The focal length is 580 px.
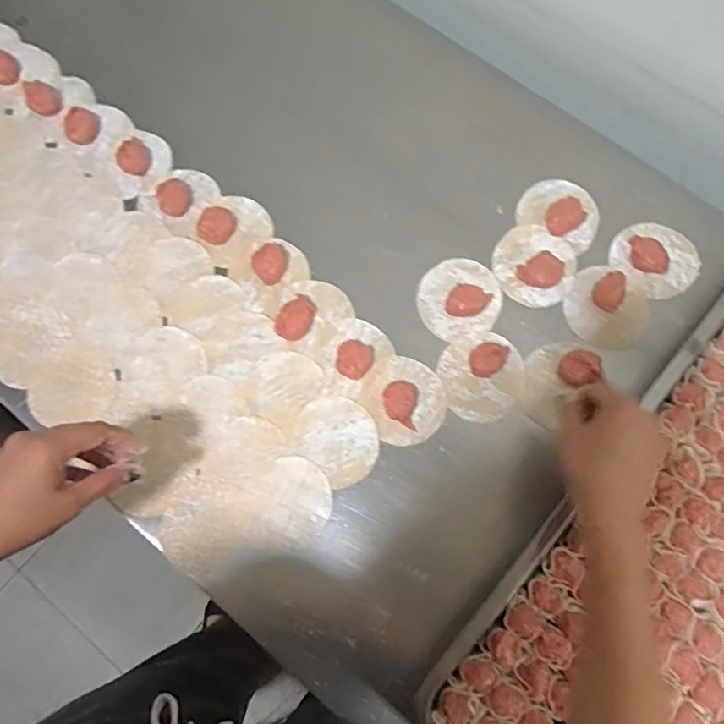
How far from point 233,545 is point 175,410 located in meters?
0.142

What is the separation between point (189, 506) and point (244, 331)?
0.575 feet

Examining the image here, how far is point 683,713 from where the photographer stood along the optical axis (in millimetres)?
421

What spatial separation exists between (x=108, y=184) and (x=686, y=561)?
677mm

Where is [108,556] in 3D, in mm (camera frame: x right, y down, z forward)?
(-521, 406, 1211)

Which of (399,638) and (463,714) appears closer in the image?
(463,714)

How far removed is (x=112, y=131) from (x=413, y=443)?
0.473m

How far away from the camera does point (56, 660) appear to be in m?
1.223

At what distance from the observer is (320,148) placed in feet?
2.410

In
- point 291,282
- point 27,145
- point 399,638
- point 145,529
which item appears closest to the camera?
point 399,638

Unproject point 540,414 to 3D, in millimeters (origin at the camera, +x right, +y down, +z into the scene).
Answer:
(167, 50, 527)

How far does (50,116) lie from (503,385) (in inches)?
22.42

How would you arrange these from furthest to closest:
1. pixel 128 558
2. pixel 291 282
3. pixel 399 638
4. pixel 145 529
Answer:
pixel 128 558
pixel 291 282
pixel 145 529
pixel 399 638

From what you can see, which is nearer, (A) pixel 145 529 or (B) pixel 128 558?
(A) pixel 145 529

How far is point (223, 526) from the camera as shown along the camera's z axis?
20.91 inches

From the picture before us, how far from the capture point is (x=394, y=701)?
1.524ft

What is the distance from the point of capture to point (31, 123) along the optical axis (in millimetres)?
678

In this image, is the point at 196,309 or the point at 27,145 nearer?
the point at 196,309

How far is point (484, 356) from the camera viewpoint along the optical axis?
532mm

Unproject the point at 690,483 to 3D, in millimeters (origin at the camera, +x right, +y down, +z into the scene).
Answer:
(283, 105, 473)

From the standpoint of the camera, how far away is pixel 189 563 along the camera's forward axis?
524 millimetres

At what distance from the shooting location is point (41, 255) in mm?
636

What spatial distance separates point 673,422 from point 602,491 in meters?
0.173
